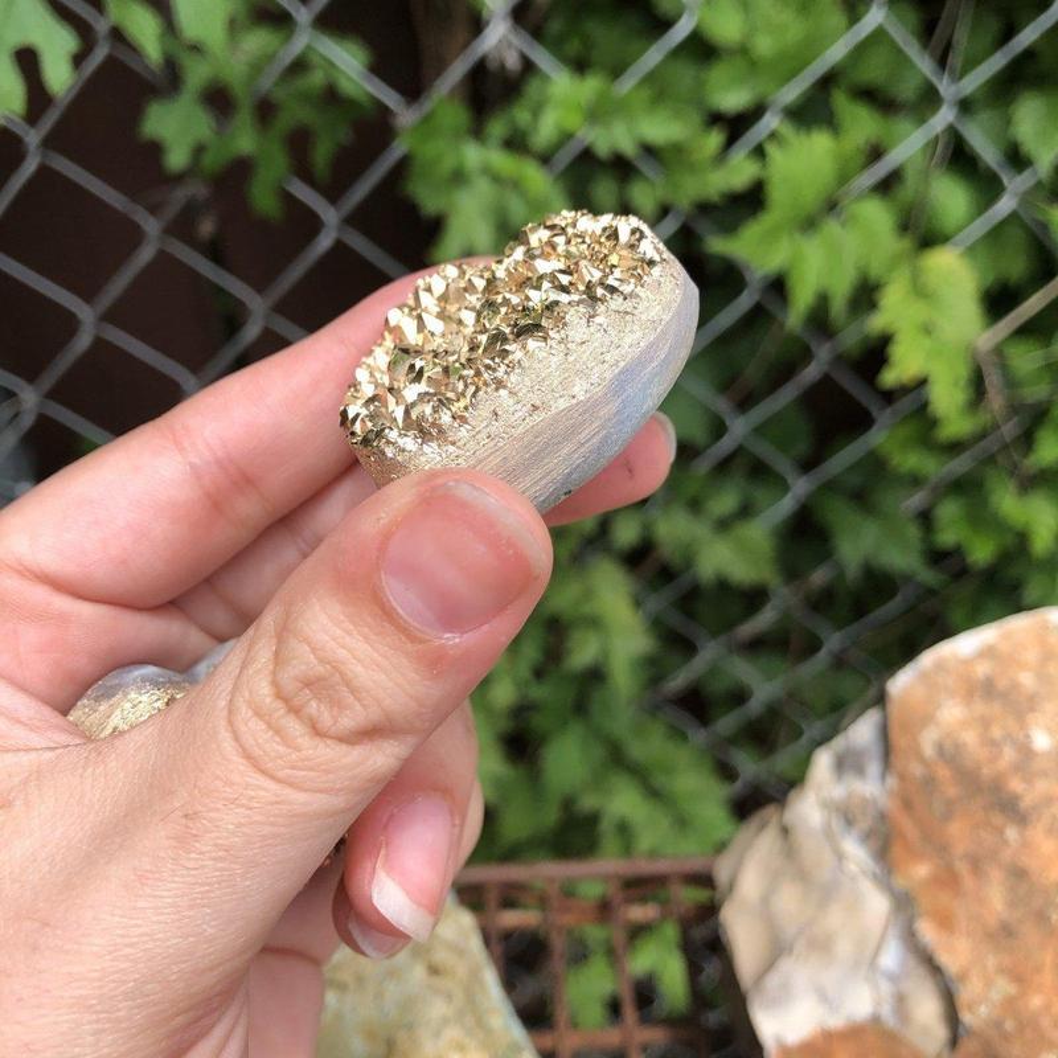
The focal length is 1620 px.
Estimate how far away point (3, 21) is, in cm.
20.0
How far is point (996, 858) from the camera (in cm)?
21.6
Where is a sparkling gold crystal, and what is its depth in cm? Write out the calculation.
Position in the image: (489, 322)
Endpoints: (341, 422), (640, 221)
Size in the image = sqrt((640 - 341)**2 + (422 - 221)**2) = 360 px
True size ~ 4.0 cm
Depth = focal length * true size / size in the image = 1620 * 4.0 / 360 = 18.0 cm
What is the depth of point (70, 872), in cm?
16.2
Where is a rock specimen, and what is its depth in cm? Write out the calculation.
Position in the image: (527, 359)
Endpoints: (355, 446), (688, 277)
Size in the image = sqrt((688 - 355)**2 + (446 - 277)**2) = 373 px
True size ~ 4.0 cm
Depth = focal length * true size / size in the image = 1620 * 4.0 / 373 = 17.4 cm
